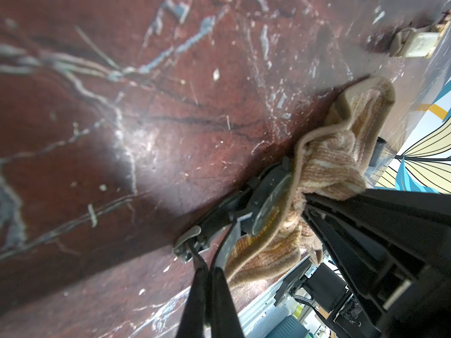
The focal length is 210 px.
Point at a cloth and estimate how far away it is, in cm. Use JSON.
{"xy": [334, 150], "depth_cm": 12.6}
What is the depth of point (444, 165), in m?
0.488
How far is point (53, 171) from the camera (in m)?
0.054
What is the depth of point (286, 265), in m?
0.155
